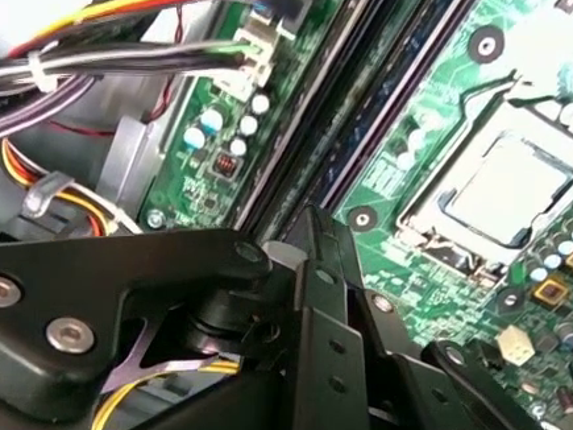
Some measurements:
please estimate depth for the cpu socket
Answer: 187 mm.
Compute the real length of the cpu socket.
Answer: 72 mm.
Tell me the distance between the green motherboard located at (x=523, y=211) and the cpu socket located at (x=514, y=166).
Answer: 19 mm.
